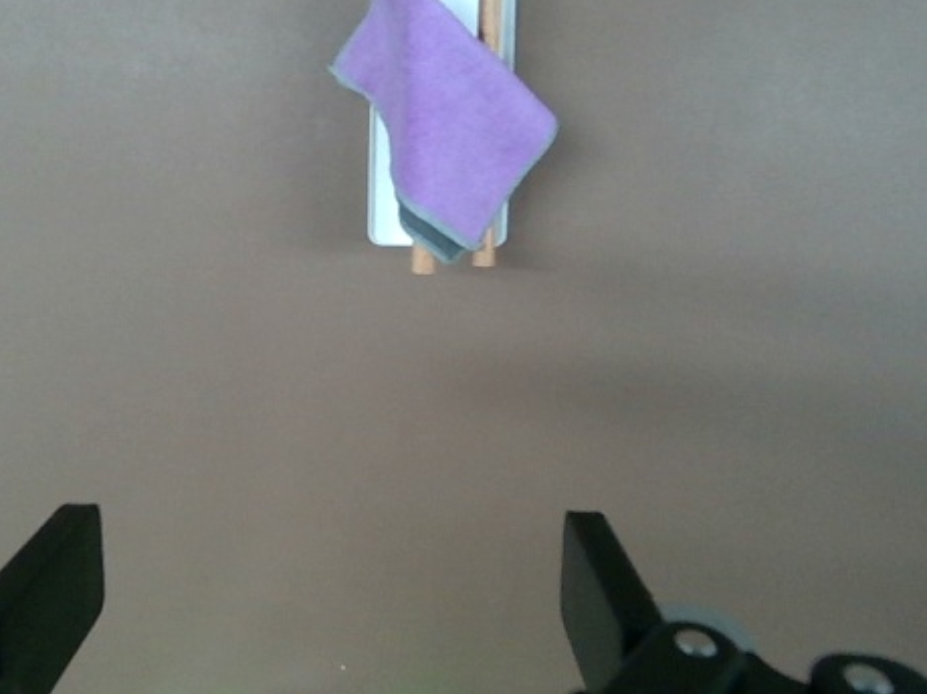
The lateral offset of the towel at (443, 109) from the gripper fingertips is 45 mm to the right.
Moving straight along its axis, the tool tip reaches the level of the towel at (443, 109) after 317 mm.
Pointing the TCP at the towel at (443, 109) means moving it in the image up.
